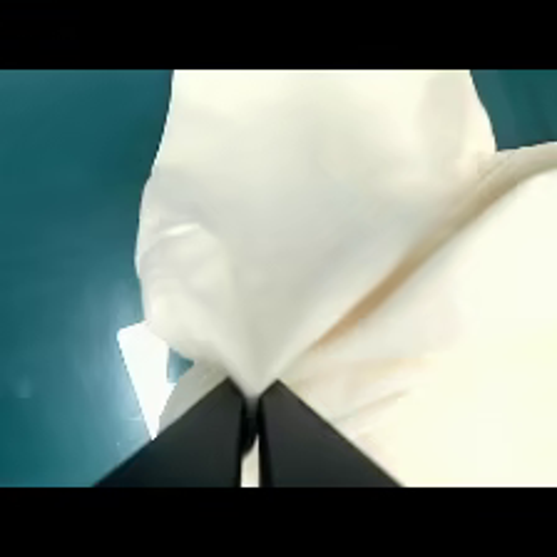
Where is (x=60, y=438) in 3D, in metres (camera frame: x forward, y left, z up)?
(0.335, 0.111, -0.085)

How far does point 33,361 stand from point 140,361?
0.198 ft

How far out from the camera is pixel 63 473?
1.093 ft

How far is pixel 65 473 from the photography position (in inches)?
13.12

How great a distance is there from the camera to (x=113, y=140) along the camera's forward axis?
13.52 inches

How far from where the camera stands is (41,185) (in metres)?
0.342

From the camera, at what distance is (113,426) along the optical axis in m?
0.336

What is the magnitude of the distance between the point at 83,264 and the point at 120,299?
3.0 centimetres

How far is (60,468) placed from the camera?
333 millimetres

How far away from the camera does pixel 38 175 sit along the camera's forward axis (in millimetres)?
342

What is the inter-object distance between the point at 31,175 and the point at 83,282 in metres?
0.068

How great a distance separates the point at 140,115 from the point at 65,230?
7.9cm

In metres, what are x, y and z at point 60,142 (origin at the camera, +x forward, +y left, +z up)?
(0.343, 0.114, 0.083)

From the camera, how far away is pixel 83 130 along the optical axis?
0.343m

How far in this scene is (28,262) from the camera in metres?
0.342

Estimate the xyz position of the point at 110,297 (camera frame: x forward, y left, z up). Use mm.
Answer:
(342, 85, -5)

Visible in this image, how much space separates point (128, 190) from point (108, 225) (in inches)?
0.92

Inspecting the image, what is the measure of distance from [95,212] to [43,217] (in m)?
0.029
